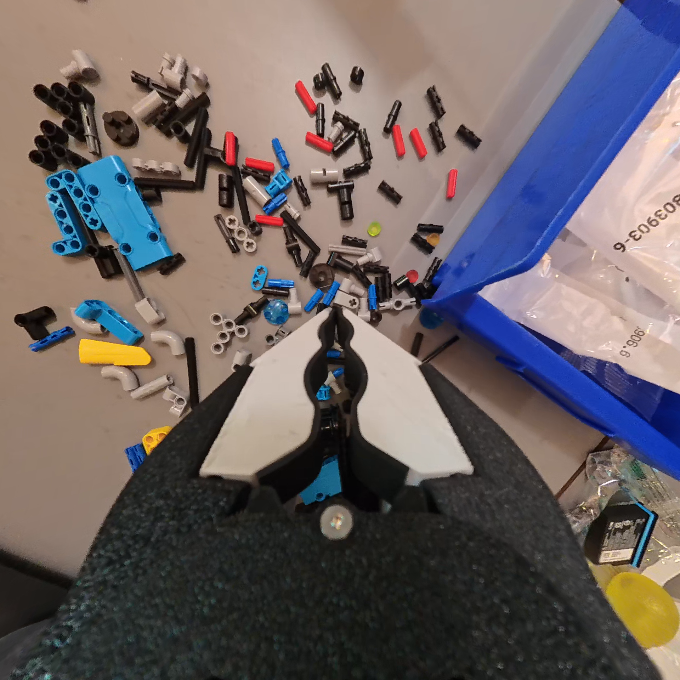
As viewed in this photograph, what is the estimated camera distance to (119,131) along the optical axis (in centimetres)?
15.3

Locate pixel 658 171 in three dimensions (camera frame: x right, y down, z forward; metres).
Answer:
(0.137, -0.072, 0.122)

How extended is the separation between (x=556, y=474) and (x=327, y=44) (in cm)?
33.5

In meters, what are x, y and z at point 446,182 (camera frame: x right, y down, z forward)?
(0.067, -0.099, 0.180)

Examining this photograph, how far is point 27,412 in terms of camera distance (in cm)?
17.6

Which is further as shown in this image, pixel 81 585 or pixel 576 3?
pixel 576 3

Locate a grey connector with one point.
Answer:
[349,300]

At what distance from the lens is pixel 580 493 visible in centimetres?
23.5

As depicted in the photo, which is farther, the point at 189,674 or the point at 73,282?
the point at 73,282

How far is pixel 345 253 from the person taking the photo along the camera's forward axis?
179 mm

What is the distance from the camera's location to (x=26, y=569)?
18.6cm

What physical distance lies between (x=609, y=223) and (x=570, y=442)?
175 millimetres

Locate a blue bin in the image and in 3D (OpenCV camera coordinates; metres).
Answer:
(544, 206), at (0.073, -0.047, 0.101)

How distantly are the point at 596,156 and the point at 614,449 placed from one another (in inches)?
9.12

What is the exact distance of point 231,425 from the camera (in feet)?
0.245

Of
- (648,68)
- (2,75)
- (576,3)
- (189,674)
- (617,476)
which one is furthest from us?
(617,476)

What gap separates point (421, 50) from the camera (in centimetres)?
16.5

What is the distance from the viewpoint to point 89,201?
0.153 metres

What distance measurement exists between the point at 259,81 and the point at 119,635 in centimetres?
22.0

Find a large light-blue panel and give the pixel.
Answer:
(121, 213)
